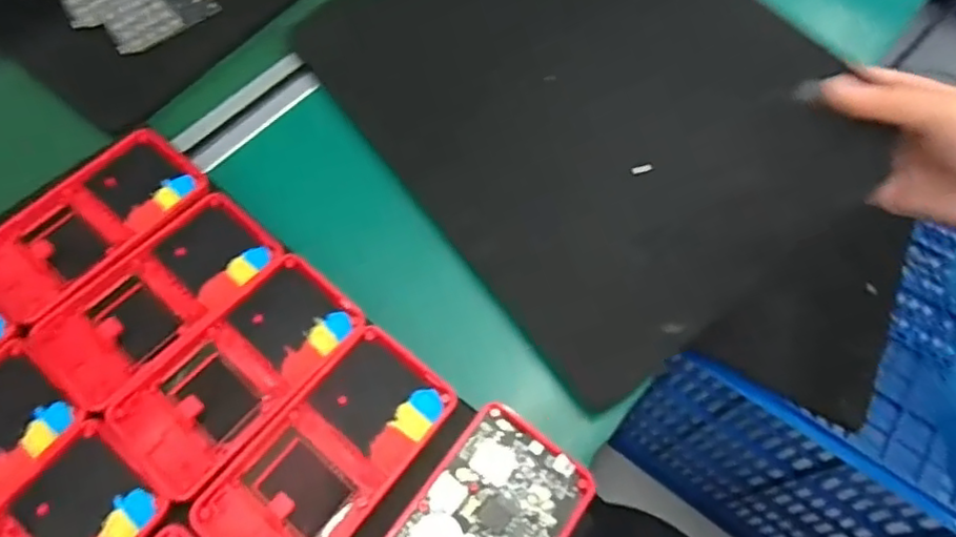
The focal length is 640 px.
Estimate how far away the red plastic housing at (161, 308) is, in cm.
34.7
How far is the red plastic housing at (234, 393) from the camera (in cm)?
32.2
